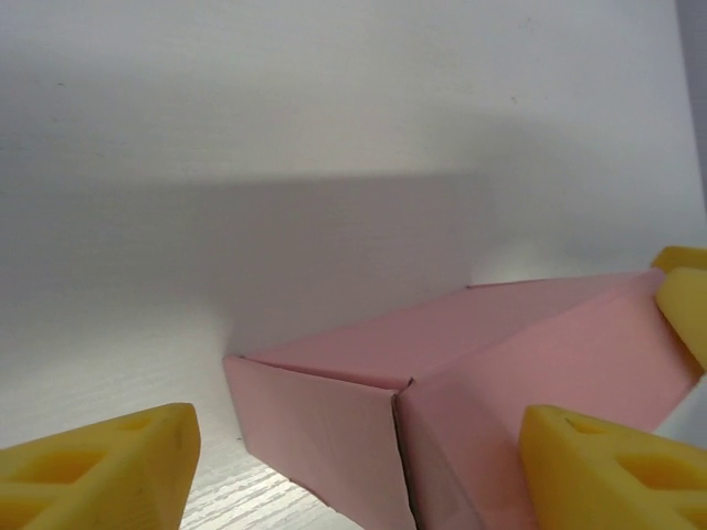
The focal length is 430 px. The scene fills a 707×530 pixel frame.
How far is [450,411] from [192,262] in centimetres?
11.5

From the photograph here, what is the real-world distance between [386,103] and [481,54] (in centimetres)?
10.0

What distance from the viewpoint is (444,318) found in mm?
165

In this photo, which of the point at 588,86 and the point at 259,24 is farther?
the point at 588,86

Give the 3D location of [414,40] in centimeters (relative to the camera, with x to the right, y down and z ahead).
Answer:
(3.7, -12.9, 24.7)

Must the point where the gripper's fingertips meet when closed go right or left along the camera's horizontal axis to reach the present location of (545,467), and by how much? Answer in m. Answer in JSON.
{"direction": "right", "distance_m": 0.034}

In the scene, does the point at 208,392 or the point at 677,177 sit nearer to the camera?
the point at 208,392

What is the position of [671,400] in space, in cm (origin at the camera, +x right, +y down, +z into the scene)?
(9.8, 4.1, 13.1)

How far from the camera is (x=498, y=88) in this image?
0.291 metres

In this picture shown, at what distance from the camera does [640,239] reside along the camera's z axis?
40.3 cm

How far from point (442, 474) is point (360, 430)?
0.071 feet

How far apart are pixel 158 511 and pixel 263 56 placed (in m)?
0.176

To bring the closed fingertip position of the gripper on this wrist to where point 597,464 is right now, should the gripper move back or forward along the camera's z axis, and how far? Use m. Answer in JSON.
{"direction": "back", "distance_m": 0.028}

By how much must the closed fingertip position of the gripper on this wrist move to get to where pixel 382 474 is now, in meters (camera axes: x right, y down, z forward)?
(0.005, 0.012, 0.003)

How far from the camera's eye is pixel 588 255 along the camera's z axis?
343 millimetres

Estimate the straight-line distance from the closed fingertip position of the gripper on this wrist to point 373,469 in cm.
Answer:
1.4

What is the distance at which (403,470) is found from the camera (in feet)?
0.297

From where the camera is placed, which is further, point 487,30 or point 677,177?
point 677,177

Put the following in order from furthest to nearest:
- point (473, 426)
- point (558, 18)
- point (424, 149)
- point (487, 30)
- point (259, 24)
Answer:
1. point (558, 18)
2. point (487, 30)
3. point (424, 149)
4. point (259, 24)
5. point (473, 426)

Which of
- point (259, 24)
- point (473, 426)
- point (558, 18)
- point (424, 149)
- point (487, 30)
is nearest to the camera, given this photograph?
point (473, 426)

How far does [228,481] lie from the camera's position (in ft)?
0.541

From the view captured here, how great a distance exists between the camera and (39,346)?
0.135 meters

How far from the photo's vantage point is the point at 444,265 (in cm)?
24.5

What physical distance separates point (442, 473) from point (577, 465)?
0.085 ft

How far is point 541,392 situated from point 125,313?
5.25 inches

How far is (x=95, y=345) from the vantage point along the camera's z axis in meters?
0.144

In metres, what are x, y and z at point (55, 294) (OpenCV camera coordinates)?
(-0.095, 0.009, 0.138)
